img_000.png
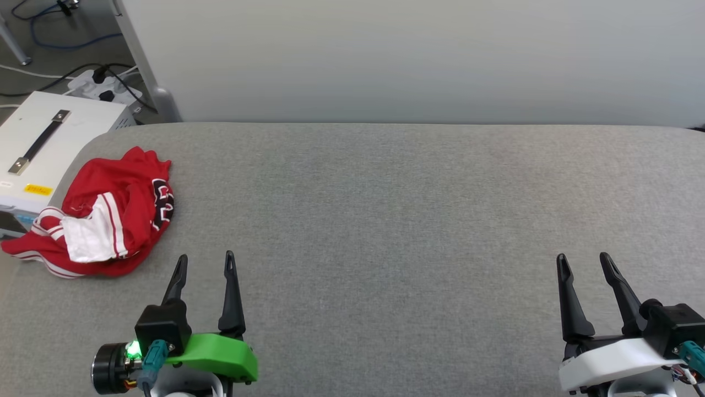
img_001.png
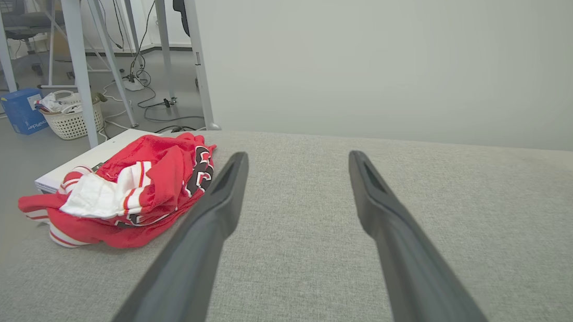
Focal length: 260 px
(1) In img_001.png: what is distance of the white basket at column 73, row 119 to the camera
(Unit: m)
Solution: 1.14 m.
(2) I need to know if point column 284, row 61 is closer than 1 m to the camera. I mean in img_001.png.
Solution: Yes.
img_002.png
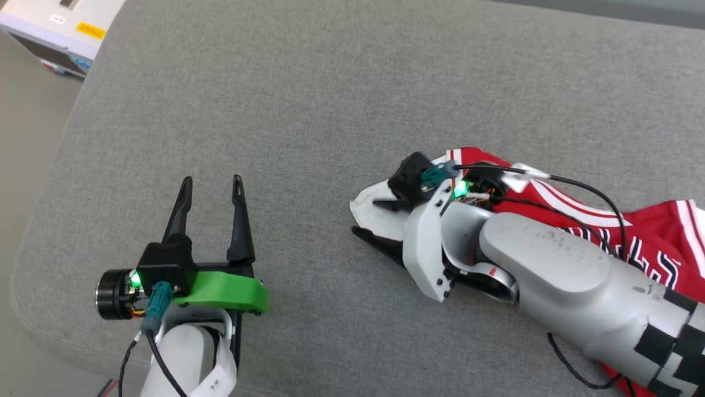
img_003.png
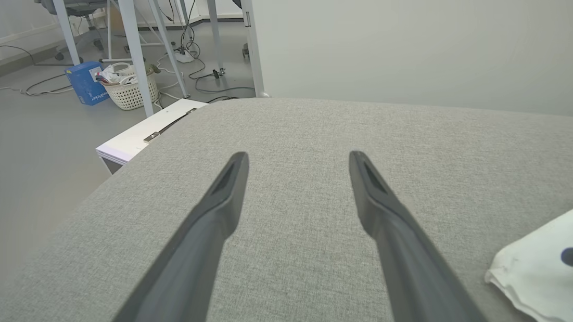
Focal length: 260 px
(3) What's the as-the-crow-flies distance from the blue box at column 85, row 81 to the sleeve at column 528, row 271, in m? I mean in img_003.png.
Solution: 1.70 m.
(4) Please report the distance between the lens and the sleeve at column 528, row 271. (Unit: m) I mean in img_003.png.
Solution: 0.17 m.
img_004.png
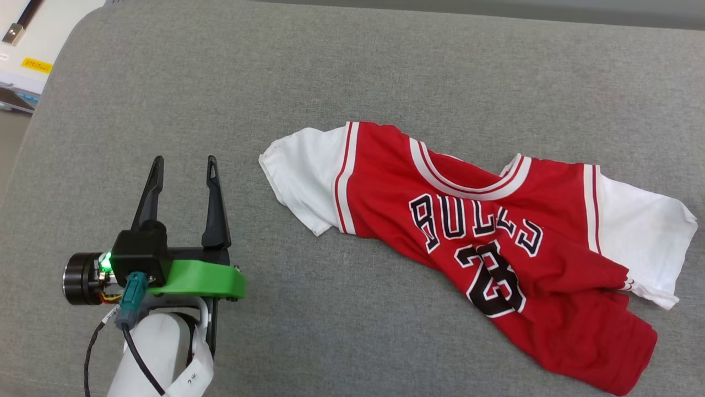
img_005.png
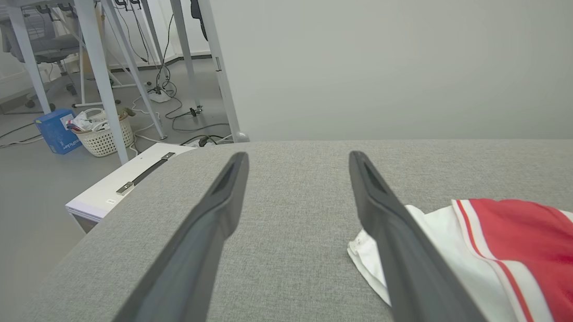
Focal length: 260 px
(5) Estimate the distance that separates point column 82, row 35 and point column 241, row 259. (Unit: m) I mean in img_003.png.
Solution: 2.74 m.
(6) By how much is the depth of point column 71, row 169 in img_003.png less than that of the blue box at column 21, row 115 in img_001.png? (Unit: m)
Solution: 0.23 m.
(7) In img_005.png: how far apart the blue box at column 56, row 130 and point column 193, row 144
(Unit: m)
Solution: 0.74 m.
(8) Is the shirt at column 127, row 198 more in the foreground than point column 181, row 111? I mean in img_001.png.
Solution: Yes.
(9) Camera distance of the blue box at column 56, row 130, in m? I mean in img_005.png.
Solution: 1.23 m.
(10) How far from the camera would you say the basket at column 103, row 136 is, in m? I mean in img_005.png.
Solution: 1.17 m.
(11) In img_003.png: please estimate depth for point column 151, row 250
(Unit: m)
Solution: 0.22 m.
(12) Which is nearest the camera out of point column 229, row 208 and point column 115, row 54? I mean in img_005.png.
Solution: Point column 229, row 208.
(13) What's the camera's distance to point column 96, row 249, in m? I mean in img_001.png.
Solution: 0.26 m.
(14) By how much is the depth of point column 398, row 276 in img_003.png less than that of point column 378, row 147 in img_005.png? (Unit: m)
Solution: 0.31 m.
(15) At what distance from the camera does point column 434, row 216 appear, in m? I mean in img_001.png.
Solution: 0.29 m.
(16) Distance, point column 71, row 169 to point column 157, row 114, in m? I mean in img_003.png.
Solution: 0.45 m.
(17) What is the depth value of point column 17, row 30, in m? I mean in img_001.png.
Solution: 1.63 m.
